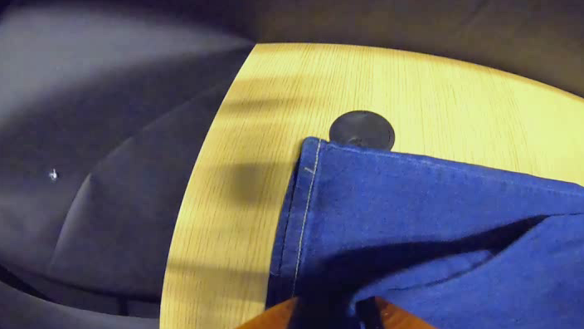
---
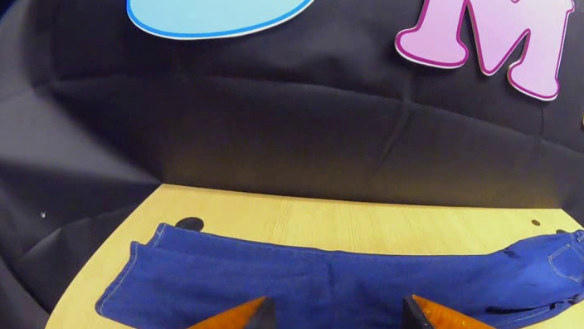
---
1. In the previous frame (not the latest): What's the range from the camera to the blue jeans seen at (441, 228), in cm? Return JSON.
{"estimate_cm": 17.2}
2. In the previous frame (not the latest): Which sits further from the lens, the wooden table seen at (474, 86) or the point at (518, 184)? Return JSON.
{"estimate": "wooden table seen at (474, 86)"}
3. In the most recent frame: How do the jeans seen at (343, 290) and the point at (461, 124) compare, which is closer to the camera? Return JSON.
{"estimate": "jeans seen at (343, 290)"}
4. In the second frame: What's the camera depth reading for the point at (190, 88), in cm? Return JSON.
{"estimate_cm": 38.2}
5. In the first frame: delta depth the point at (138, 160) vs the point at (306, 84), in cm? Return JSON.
{"estimate_cm": 8.4}
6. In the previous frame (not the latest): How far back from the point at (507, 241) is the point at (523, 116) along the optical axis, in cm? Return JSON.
{"estimate_cm": 6.1}
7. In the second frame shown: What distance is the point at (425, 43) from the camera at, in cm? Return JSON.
{"estimate_cm": 30.6}
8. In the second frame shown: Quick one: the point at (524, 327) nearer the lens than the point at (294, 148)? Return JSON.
{"estimate": true}
